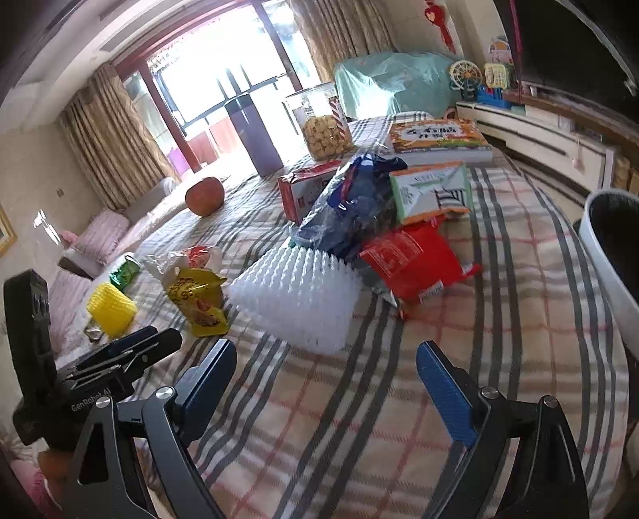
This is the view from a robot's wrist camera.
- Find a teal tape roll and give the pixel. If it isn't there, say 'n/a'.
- n/a
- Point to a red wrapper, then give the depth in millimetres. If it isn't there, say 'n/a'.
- 415,260, 130 mm
